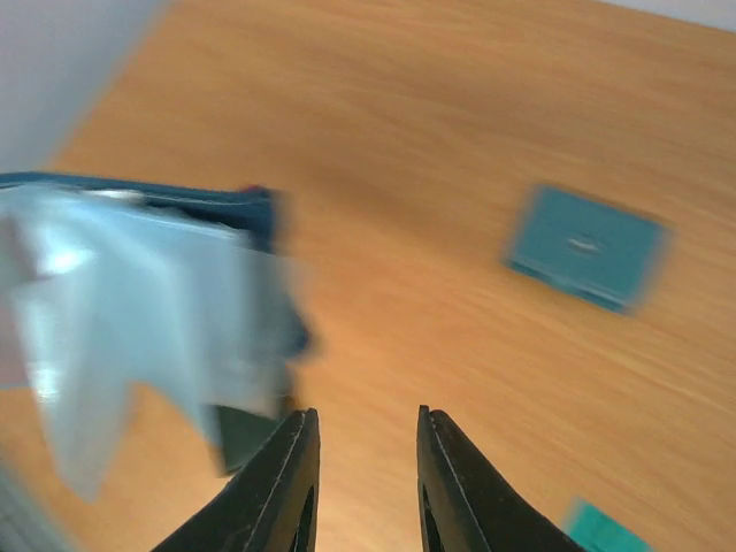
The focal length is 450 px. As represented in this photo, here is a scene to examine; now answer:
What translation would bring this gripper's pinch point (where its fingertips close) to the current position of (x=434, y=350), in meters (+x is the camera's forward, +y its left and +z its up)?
(0.288, -0.058, -0.032)

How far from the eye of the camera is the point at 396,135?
1.495 feet

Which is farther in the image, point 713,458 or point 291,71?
point 291,71

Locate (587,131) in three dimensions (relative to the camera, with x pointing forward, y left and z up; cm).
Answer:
(40.6, -20.1, 12.8)

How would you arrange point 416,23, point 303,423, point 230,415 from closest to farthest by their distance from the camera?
point 303,423, point 230,415, point 416,23

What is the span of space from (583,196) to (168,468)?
44.4cm

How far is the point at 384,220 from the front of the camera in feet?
1.41

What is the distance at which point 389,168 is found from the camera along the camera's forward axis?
0.45 metres

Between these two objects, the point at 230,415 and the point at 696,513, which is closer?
the point at 696,513

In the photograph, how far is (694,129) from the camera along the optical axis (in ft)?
1.26

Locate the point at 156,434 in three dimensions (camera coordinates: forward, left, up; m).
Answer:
(0.423, 0.196, -0.152)

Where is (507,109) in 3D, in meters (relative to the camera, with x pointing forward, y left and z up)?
(0.433, -0.138, 0.157)

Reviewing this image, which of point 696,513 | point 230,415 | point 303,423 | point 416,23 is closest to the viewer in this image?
point 303,423

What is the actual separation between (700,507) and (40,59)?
0.81m

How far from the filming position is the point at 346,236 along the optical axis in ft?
1.43

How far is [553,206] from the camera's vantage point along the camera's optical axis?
0.37m

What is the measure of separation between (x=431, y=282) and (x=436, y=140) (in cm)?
14.4

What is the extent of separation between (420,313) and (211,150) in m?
0.31

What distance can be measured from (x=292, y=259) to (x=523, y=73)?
0.955ft

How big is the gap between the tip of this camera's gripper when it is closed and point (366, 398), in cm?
29.9

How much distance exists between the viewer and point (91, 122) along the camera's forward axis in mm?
578

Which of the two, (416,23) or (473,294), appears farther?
(416,23)

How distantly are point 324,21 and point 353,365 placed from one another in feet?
1.31

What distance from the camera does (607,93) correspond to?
16.21 inches

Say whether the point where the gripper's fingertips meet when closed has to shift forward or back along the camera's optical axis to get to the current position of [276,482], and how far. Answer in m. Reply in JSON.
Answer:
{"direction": "back", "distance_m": 0.033}

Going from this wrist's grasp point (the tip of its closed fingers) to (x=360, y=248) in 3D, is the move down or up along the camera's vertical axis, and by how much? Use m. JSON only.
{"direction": "up", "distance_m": 0.056}

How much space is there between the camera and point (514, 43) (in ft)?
1.49
